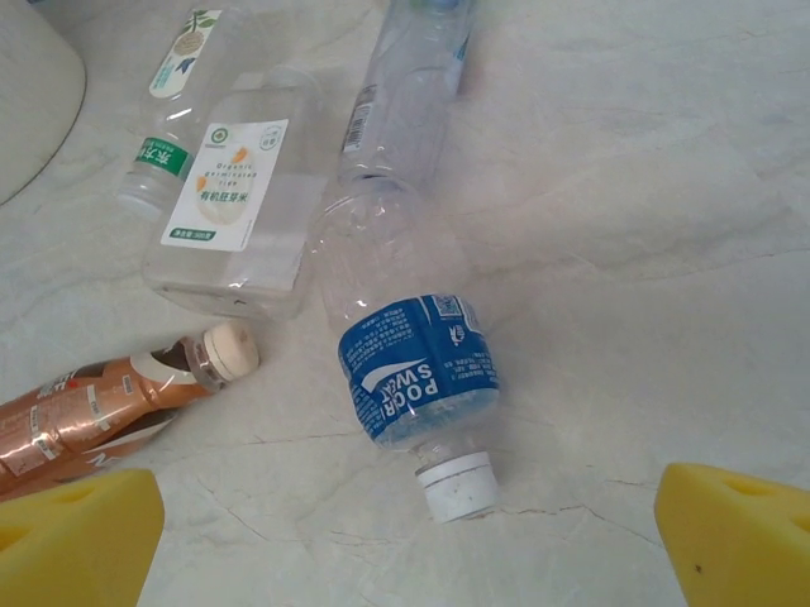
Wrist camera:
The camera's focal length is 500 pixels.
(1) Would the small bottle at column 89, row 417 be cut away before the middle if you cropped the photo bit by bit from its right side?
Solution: no
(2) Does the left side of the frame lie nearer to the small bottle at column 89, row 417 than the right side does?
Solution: yes
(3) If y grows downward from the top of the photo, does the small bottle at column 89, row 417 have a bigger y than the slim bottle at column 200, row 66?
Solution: yes
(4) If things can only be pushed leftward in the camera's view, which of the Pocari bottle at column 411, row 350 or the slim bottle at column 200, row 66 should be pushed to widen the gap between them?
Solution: the slim bottle
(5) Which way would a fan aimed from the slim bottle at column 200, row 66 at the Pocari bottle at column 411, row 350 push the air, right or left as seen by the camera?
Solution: right
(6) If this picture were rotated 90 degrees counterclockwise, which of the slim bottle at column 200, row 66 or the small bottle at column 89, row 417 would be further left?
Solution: the slim bottle
